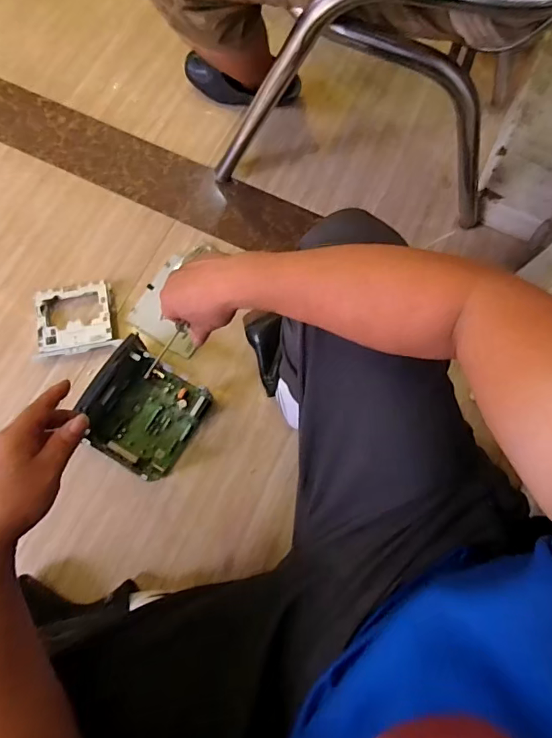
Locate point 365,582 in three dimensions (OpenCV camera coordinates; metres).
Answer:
(0.087, 0.205, 0.464)

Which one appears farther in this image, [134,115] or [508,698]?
[134,115]

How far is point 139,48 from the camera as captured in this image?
1.11m

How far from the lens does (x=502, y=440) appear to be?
311 mm

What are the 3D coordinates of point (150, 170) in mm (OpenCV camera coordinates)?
(-286, -453, 1032)

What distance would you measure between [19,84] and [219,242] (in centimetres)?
67.1

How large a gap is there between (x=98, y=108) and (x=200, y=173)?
0.32 meters

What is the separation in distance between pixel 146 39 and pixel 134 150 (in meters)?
0.33

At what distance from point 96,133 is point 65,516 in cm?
83.5

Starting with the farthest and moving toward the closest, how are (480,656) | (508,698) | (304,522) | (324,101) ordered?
(324,101) → (304,522) → (480,656) → (508,698)

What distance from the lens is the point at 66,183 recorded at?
1018 mm

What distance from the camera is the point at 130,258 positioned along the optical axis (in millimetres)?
981

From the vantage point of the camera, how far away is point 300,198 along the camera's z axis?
102.1 cm

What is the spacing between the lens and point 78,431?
1.412ft

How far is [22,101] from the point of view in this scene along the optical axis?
42.71 inches

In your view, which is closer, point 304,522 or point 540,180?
point 304,522

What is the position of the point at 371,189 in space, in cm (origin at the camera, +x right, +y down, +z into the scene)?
(22.3, -41.8, 104.6)

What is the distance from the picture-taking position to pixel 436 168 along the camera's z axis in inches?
41.62

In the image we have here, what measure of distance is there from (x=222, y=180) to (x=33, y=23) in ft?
2.38

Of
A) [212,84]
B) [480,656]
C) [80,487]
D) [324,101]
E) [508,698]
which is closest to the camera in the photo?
[508,698]

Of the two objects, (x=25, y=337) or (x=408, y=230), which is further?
(x=408, y=230)

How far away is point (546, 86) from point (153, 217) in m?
0.93

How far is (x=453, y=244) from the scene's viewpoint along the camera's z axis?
3.277 ft
